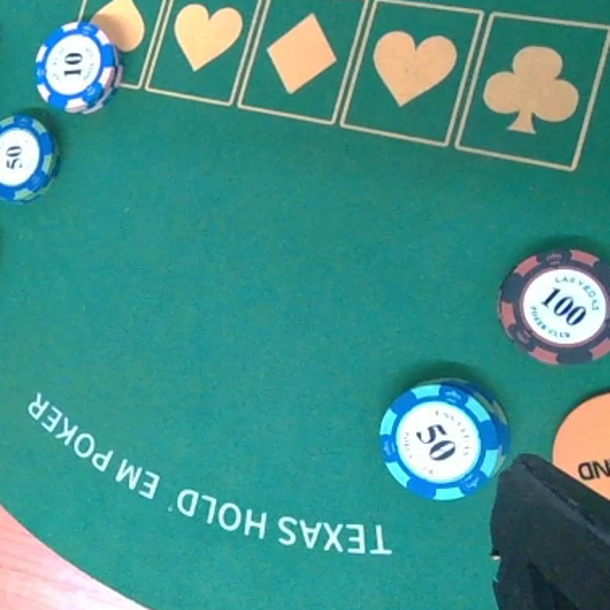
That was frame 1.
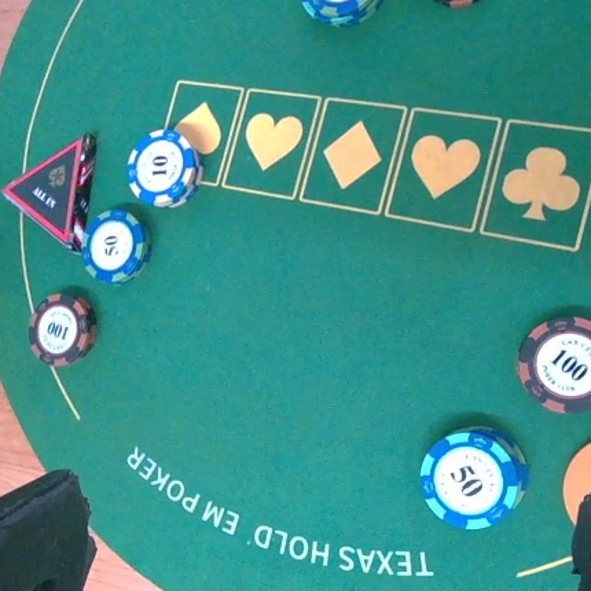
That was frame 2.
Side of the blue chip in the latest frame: right.
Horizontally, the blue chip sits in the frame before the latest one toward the right.
